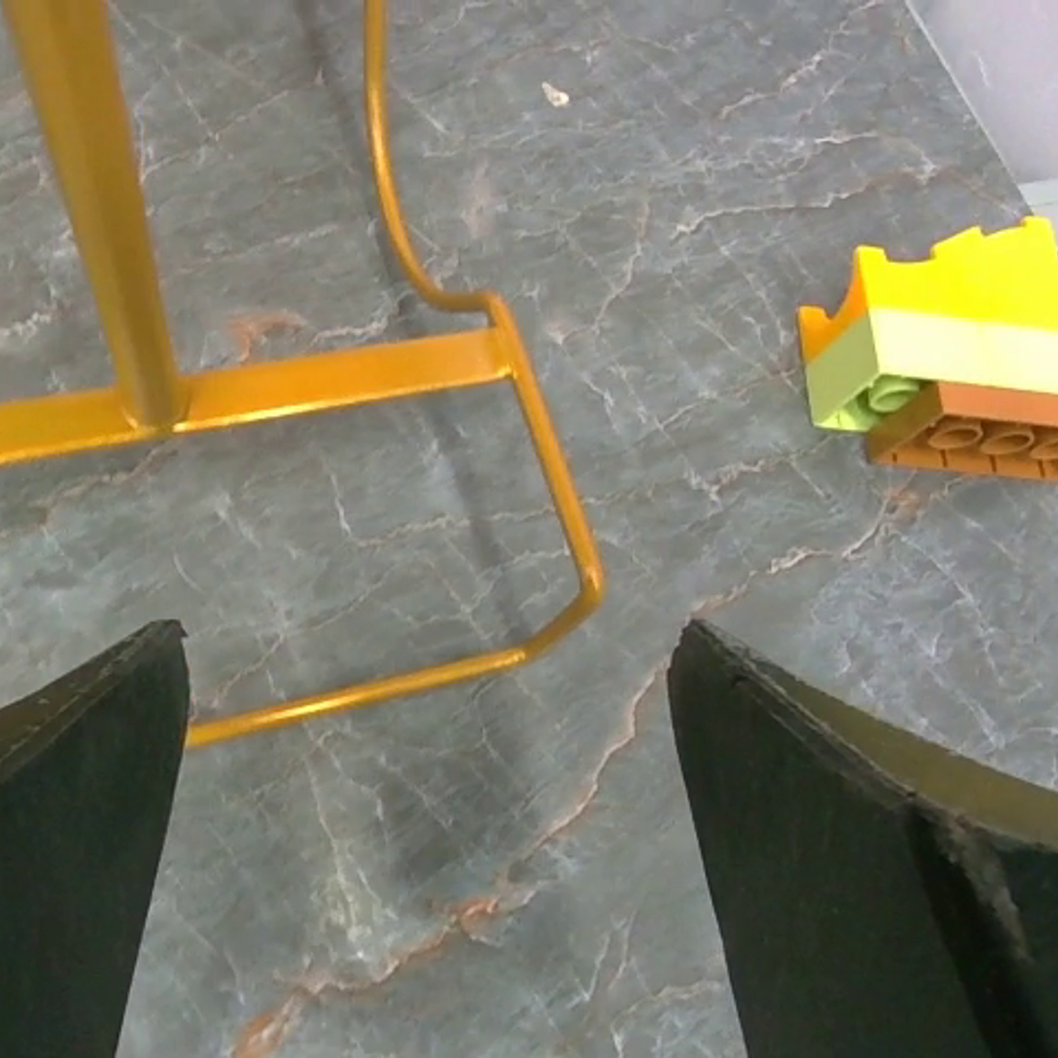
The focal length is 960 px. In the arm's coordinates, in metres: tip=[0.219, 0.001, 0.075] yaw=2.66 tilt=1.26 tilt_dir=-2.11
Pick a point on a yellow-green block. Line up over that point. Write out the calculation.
Yellow-green block: at (900, 351)
Going straight down, the gripper lands at: (374, 719)
Error right in the image ≈ 0.128 m
Error up in the image ≈ 0.090 m
Image right, in the arm's axes = (cos(yaw), sin(yaw)) = (cos(2.66), sin(2.66)) = (-0.886, 0.463)
Image up, in the arm's axes = (-sin(yaw), cos(yaw)) = (-0.463, -0.886)
Move = error right · image right + error up · image up = 0.128 · (-0.886, 0.463) + 0.090 · (-0.463, -0.886) = (-0.155, -0.020) m
Goal = tip + move = (0.219, 0.001) + (-0.155, -0.020) = (0.064, -0.019) m
Length of the move = √((-0.155)² + (-0.020)²) = 0.156 m
Lined up already (within 0.02 m)? 0.156 ≥ 0.02, so no
